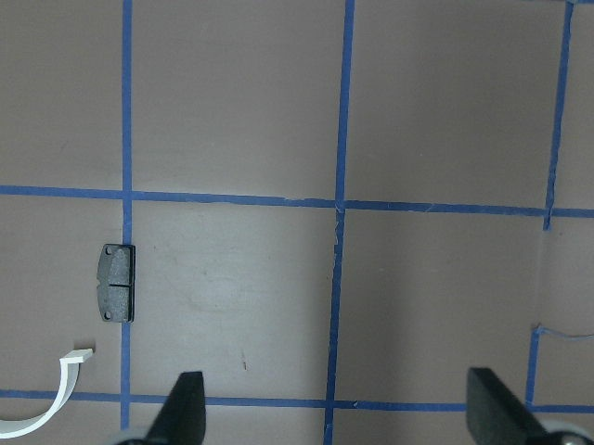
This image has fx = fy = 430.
Input: Estimate the camera's range to the black block at <117, 282>. Report lengths in mm.
Output: 492 millimeters
Input: Could you tell me how far apart the spot at <346, 208> and the spot at <449, 59> really are (mm)?
Output: 197 millimeters
Input: Can you tell if the spot at <10, 83> is more than 300 millimeters away from the camera? Answer yes or no.
Output: yes
Input: I'd like the distance from the camera to the spot at <171, 192>. Report lengths in mm.
Output: 488 millimeters
Input: How far back from the lens is the spot at <581, 63> (mm)?
Output: 478 millimeters
Input: Guess how far the spot at <510, 375> is from the lens. Report lengths in mm.
Output: 538 millimeters
